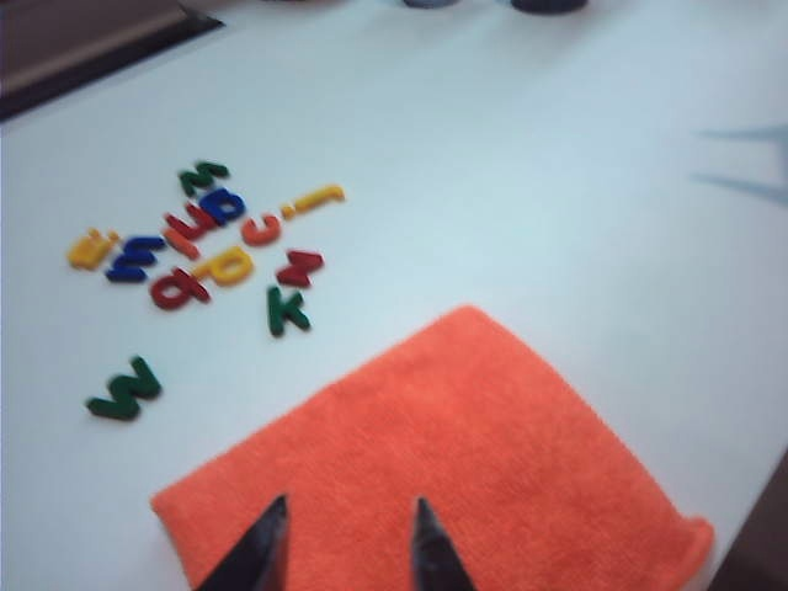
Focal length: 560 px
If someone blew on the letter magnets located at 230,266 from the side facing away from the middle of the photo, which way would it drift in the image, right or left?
right

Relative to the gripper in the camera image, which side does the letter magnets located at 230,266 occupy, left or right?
left

